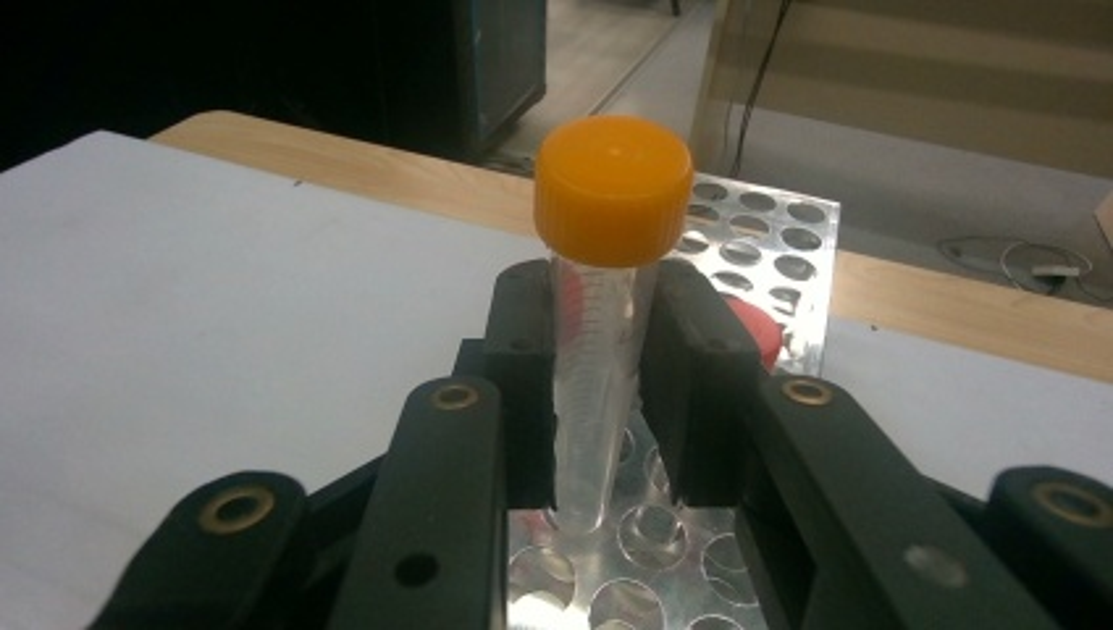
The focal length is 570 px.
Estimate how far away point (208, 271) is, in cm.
34.6
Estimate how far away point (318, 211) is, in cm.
39.6
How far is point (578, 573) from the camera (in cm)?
14.2
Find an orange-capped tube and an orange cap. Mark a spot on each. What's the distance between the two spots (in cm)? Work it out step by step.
Orange-capped tube: pixel (612, 158), depth ~ 6.6 cm
Orange cap: pixel (612, 192), depth ~ 6.2 cm
Gap in the image plane ~ 0.5 cm
Depth gap = 6.6 - 6.2 = 0.4 cm
Straight-line distance = sqrt(gap in the image plane**2 + depth gap**2) = sqrt(0.5**2 + 0.4**2) = 0.6 cm
